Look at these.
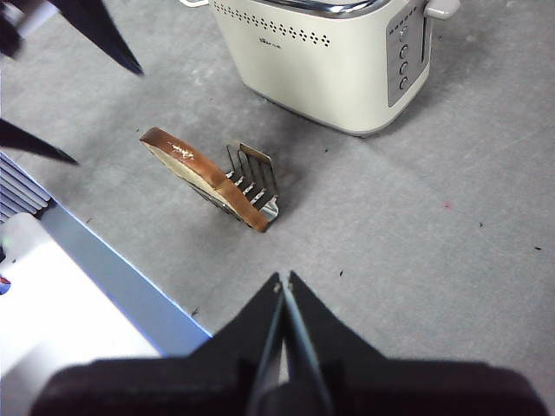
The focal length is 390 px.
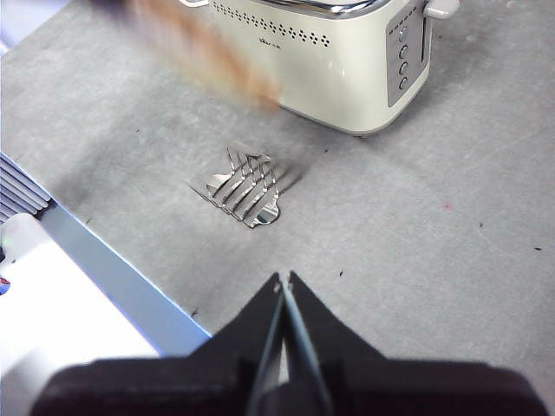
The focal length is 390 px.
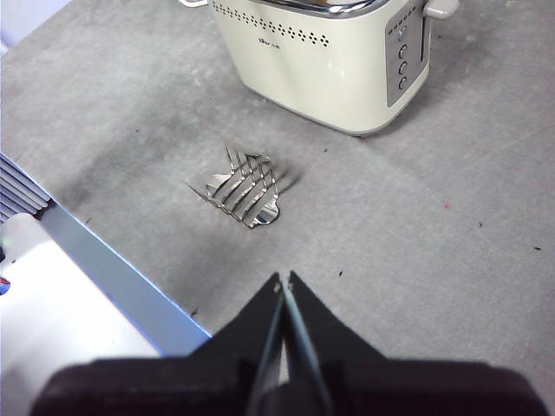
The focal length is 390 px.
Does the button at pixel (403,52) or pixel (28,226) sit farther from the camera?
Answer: pixel (28,226)
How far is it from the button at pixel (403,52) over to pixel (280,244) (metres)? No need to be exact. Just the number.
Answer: 0.24
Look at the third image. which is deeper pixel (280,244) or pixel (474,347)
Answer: pixel (280,244)
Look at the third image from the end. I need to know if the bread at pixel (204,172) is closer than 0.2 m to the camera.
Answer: No.
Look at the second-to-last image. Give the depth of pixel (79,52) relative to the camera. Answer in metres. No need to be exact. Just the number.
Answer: 0.76
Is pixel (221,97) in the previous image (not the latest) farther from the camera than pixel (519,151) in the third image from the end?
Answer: Yes.
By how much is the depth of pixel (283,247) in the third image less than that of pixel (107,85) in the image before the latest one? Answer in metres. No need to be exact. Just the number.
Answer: 0.24
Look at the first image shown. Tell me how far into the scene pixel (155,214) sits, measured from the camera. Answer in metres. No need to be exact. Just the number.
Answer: 0.51
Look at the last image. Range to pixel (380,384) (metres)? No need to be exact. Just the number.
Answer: 0.05
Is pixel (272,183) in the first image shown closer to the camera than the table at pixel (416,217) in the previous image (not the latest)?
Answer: No.
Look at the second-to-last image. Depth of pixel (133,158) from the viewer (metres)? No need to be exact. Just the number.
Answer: 0.57
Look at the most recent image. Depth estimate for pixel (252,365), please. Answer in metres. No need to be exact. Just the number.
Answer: 0.07
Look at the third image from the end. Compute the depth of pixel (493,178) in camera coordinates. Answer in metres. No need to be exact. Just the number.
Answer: 0.42
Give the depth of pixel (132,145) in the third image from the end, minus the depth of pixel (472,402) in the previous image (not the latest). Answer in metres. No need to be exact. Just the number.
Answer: 0.53
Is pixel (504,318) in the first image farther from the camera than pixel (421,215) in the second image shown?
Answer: No.
